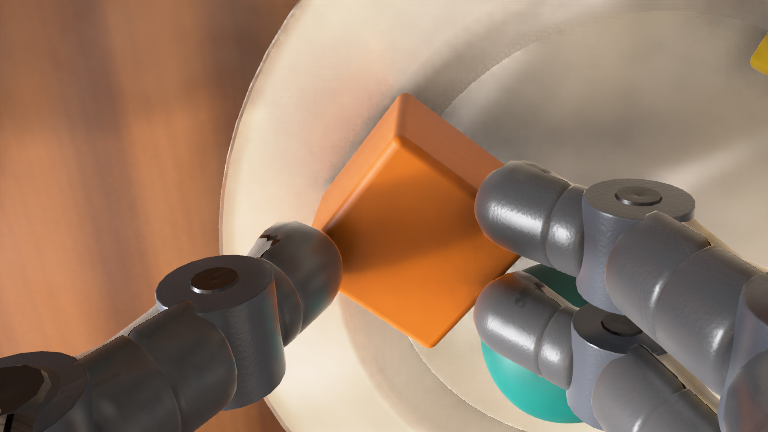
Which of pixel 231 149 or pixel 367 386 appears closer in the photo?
pixel 231 149

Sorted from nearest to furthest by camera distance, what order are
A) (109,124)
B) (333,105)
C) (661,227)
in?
(661,227)
(333,105)
(109,124)

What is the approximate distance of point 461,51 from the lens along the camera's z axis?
157 millimetres

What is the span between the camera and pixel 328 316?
0.614ft

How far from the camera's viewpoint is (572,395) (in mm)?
115

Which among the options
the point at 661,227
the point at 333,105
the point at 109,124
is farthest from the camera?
the point at 109,124

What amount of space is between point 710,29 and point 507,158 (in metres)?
0.056

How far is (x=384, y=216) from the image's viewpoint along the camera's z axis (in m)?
0.130

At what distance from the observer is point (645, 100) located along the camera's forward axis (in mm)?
167

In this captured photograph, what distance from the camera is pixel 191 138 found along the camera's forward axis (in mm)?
184

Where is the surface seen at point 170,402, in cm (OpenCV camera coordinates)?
(-2.9, 2.5, 9.1)

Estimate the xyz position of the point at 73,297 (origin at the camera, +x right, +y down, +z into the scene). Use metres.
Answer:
(-0.096, 0.025, 0.208)

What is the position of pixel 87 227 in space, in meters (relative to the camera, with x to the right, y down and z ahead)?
(-0.087, 0.003, 0.197)

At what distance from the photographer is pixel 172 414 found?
91 mm

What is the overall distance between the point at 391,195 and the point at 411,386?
92mm

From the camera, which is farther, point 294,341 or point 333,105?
point 294,341

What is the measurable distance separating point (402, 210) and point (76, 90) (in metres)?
0.105

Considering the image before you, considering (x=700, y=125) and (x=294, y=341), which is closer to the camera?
(x=700, y=125)

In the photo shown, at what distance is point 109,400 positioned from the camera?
0.085m

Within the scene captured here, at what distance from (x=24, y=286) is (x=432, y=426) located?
0.132 metres

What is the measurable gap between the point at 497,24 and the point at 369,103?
0.114 feet

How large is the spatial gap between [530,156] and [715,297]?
99 mm

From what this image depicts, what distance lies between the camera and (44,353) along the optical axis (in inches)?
3.53
